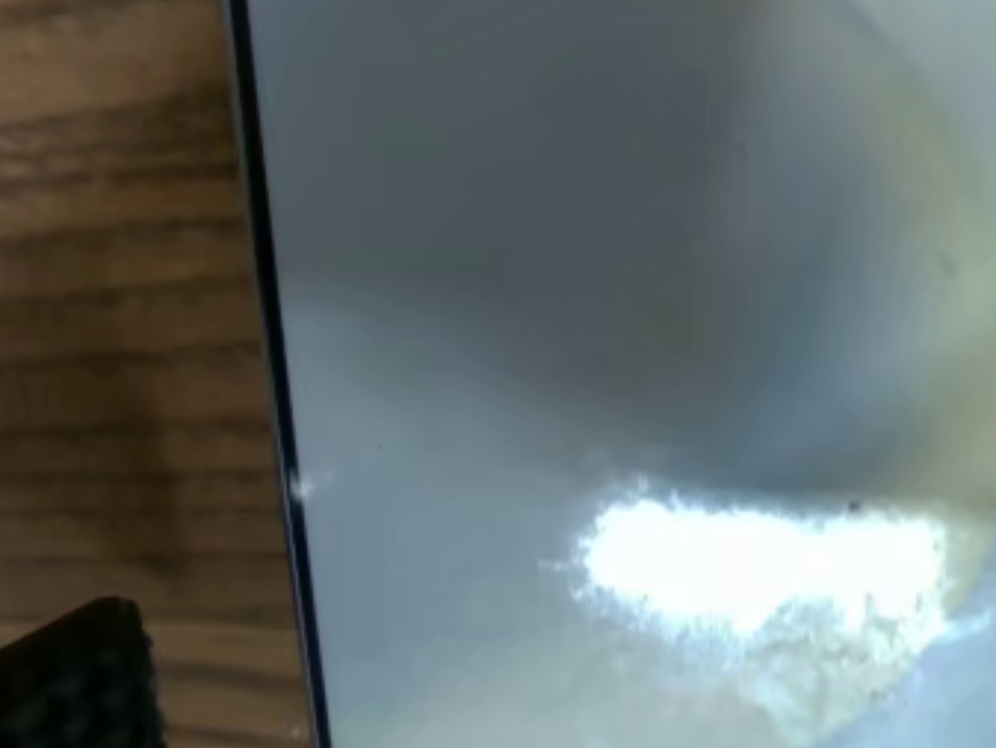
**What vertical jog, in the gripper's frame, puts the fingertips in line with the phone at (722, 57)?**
Up by 2.2 inches.

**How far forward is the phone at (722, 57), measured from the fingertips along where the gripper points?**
0.3 inches.

